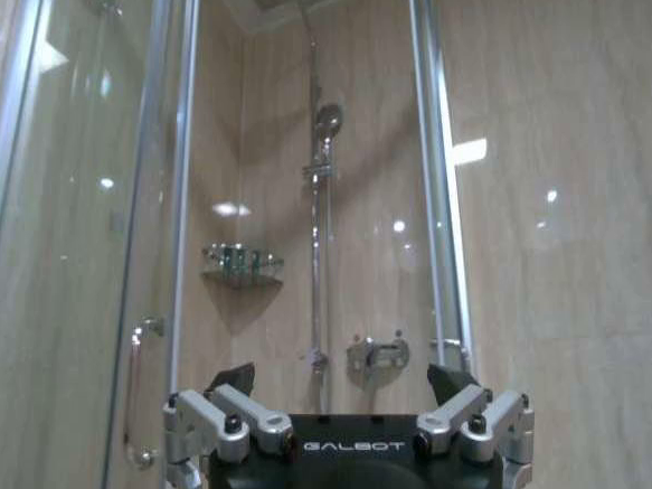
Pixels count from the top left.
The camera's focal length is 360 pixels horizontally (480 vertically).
Guess how far the surface at (398, 77) is from the lens. No need to be exact.
=> roughly 1430 mm
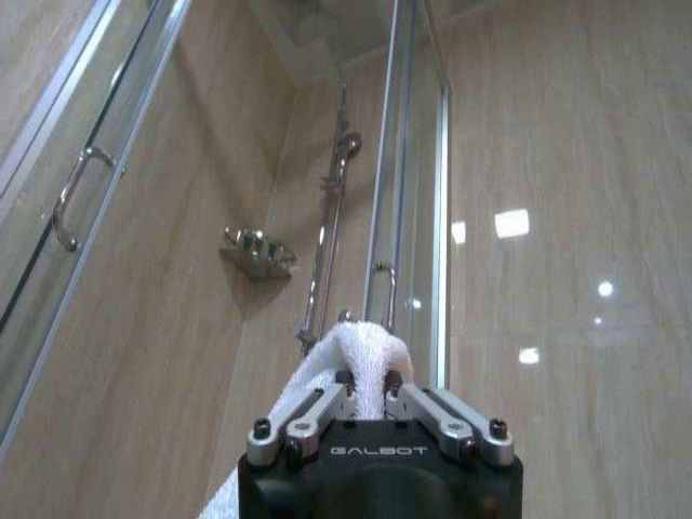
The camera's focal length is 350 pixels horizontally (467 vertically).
Guess how far the surface at (524, 254) is from the lens. No need to be exact.
=> roughly 1099 mm
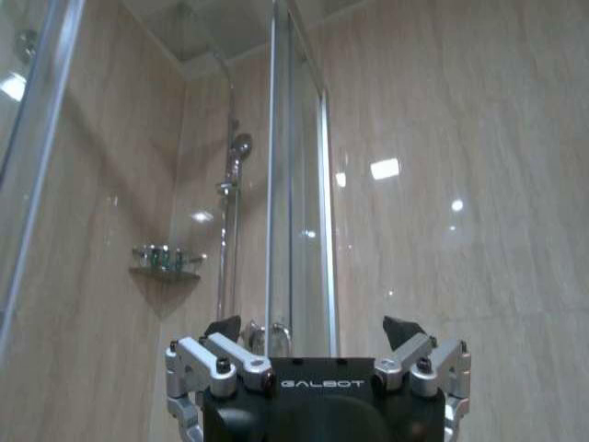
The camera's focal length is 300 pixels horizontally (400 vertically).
Guess how far the surface at (137, 92) is from the lens. No need to be exact.
=> roughly 1463 mm
